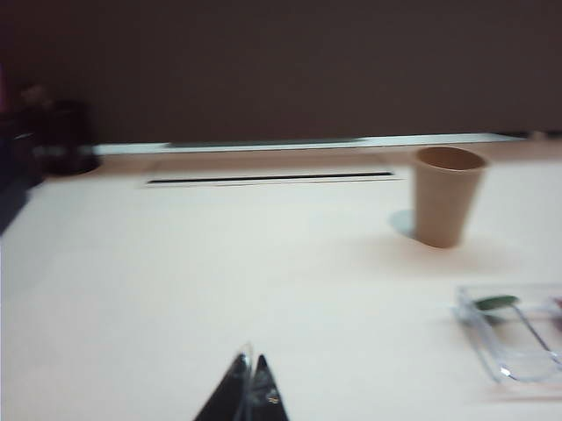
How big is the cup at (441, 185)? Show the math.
Physical size ≈ 10.7 cm
Edge pixels: (422, 241), (454, 148)
Size in the image = √((454 - 422)² + (241 - 148)²) = 98 px
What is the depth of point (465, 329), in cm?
31.7
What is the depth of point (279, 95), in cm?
66.2
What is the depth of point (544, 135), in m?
0.745
